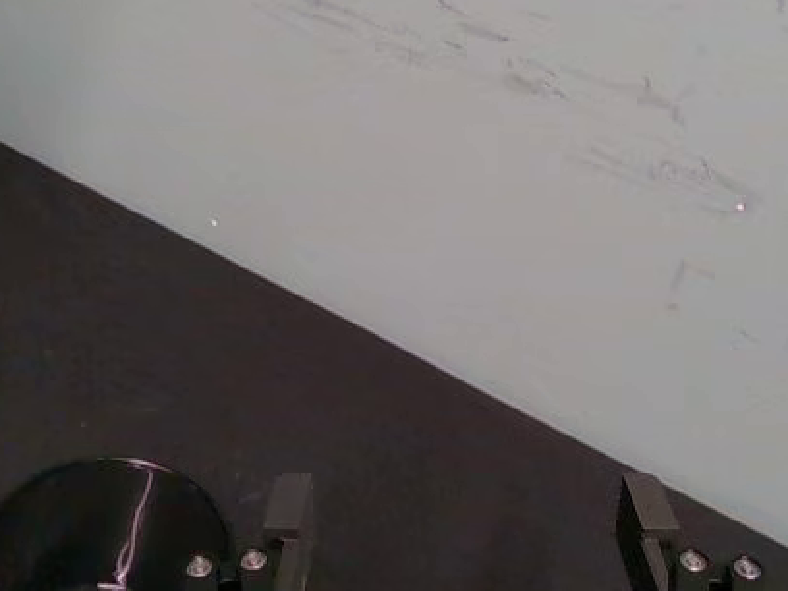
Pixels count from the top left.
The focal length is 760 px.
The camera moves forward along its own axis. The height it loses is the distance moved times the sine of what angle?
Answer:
29°
